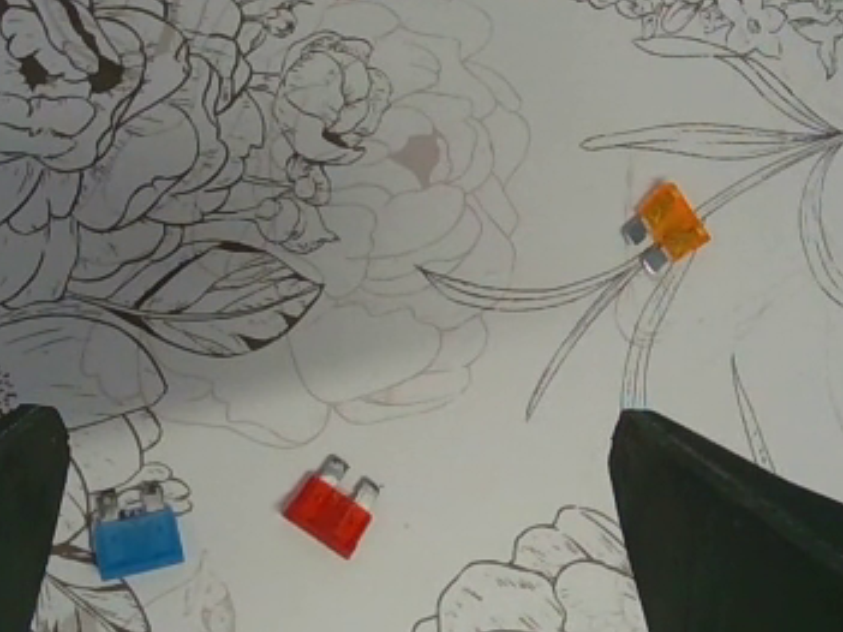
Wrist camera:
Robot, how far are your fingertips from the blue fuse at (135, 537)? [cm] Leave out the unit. 8.4
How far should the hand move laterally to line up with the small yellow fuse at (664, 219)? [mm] 91 to the right
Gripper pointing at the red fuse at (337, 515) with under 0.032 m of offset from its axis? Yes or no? no
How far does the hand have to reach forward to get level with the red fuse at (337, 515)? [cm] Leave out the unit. 2.6
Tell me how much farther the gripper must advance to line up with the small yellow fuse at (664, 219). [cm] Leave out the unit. 9.8
